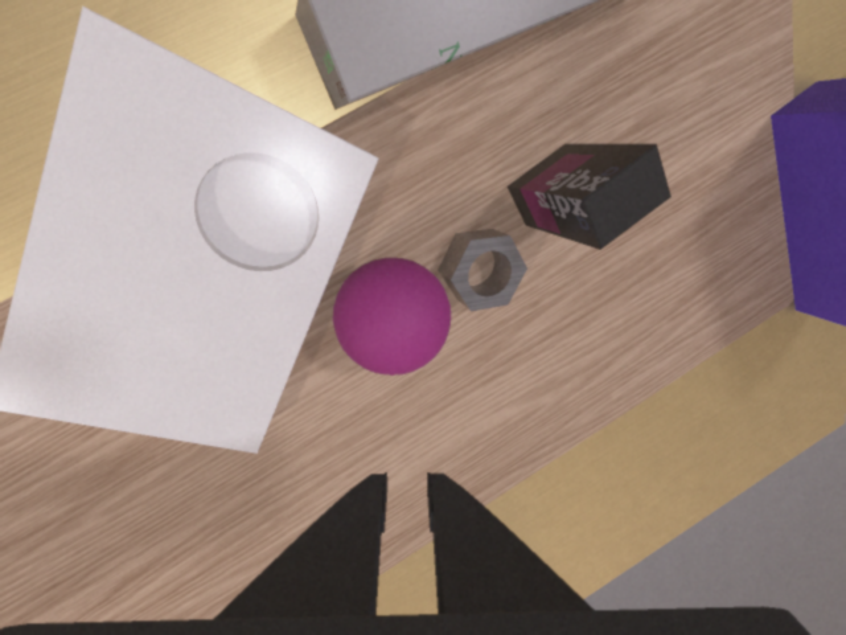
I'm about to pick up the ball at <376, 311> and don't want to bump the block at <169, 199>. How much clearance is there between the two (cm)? 0.6
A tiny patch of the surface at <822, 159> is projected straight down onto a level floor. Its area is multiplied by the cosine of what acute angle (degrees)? 90
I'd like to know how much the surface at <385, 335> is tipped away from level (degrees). 22
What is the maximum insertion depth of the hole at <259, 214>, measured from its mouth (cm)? 0.8
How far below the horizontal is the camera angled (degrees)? 62
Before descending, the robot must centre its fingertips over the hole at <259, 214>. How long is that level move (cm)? 8.2
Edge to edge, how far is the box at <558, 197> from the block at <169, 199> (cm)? 7.6
